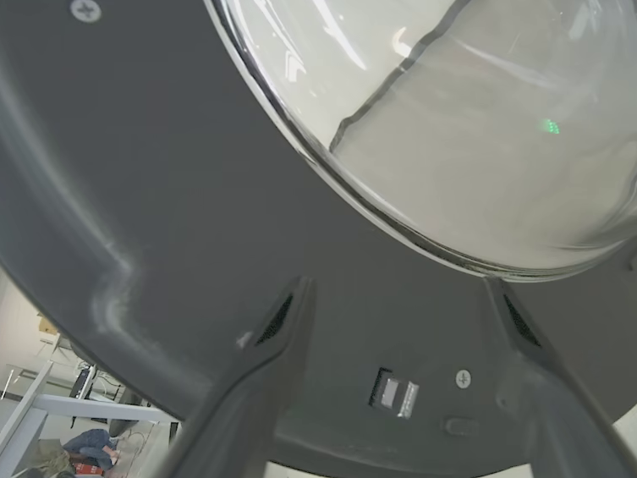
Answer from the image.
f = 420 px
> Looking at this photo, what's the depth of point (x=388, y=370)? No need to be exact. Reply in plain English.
In this image, the depth of point (x=388, y=370) is roughly 14 cm.
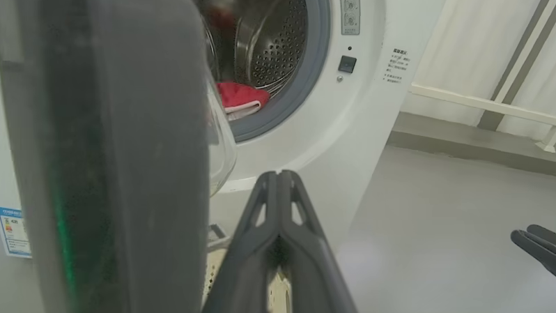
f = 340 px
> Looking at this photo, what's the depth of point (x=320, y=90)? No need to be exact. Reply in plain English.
In this image, the depth of point (x=320, y=90) is roughly 50 cm.
